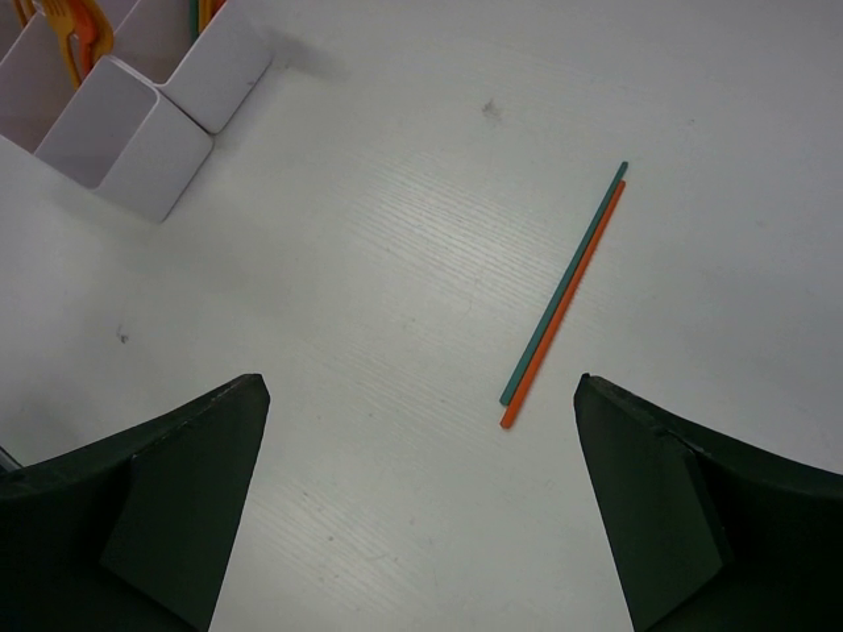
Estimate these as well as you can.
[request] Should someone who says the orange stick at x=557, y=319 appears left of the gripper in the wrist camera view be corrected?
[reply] Yes.
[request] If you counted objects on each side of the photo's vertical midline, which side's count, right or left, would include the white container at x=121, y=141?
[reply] Left.
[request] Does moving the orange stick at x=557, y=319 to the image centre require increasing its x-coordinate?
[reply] No.
